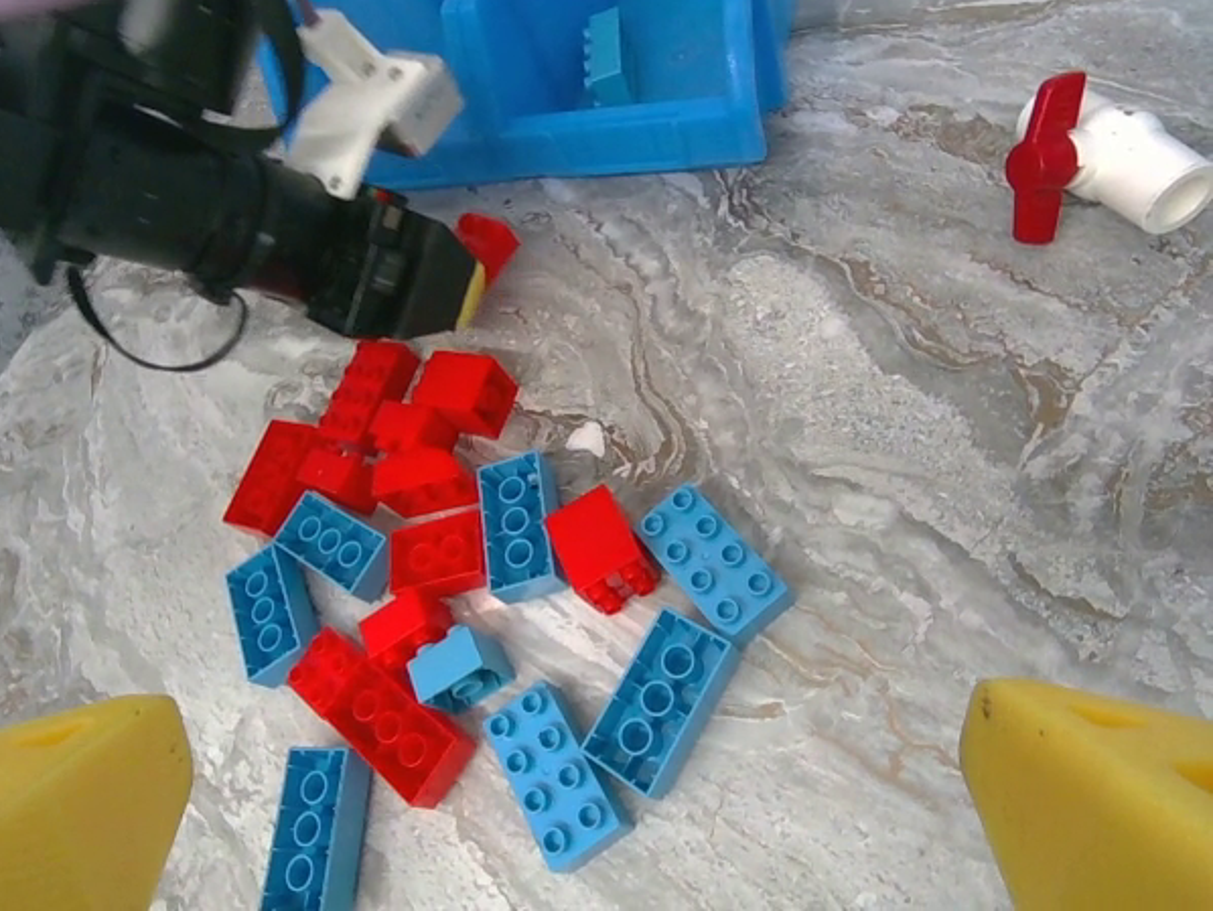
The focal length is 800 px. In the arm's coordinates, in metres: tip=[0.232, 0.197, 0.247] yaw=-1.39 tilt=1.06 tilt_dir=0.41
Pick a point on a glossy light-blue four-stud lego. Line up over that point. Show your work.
Glossy light-blue four-stud lego: at (317, 838)
Spot straight below the gripper: (828, 857)
Error right in the picture ~ -0.197 m
Error up in the picture ~ 0.014 m
Picture right, in the arm's axes = (cos(yaw), sin(yaw)) = (cos(-1.39), sin(-1.39)) = (0.180, -0.984)
Picture up, in the arm's axes = (-sin(yaw), cos(yaw)) = (0.984, 0.180)
Move = error right * picture right + error up * picture up = -0.197 * (0.180, -0.984) + 0.014 * (0.984, 0.180) = (-0.022, 0.196) m
New position = tip + move = (0.232, 0.197) + (-0.022, 0.196) = (0.210, 0.393) m
Length of the move = sqrt((-0.022)**2 + 0.196**2) = 0.197 m
Already lined up (within 0.02 m)? 0.197 >= 0.02, so no
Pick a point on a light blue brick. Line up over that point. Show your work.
Light blue brick: at (652, 723)
Spot straight below the gripper: (828, 857)
Error right in the picture ~ -0.055 m
Error up in the picture ~ 0.047 m
Picture right, in the arm's axes = (cos(yaw), sin(yaw)) = (cos(-1.39), sin(-1.39)) = (0.180, -0.984)
Picture up, in the arm's axes = (-sin(yaw), cos(yaw)) = (0.984, 0.180)
Move = error right * picture right + error up * picture up = -0.055 * (0.180, -0.984) + 0.047 * (0.984, 0.180) = (0.036, 0.063) m
New position = tip + move = (0.232, 0.197) + (0.036, 0.063) = (0.268, 0.260) m
Length of the move = sqrt(0.036**2 + 0.063**2) = 0.073 m
Already lined up (within 0.02 m)? 0.073 >= 0.02, so no
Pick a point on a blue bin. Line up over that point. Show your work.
Blue bin: at (516, 9)
Spot straight below the gripper: (828, 857)
Error right in the picture ~ -0.077 m
Error up in the picture ~ 0.414 m
Picture right, in the arm's axes = (cos(yaw), sin(yaw)) = (cos(-1.39), sin(-1.39)) = (0.180, -0.984)
Picture up, in the arm's axes = (-sin(yaw), cos(yaw)) = (0.984, 0.180)
Move = error right * picture right + error up * picture up = -0.077 * (0.180, -0.984) + 0.414 * (0.984, 0.180) = (0.394, 0.150) m
New position = tip + move = (0.232, 0.197) + (0.394, 0.150) = (0.626, 0.347) m
Length of the move = sqrt(0.394**2 + 0.150**2) = 0.422 m
Already lined up (within 0.02 m)? 0.422 >= 0.02, so no
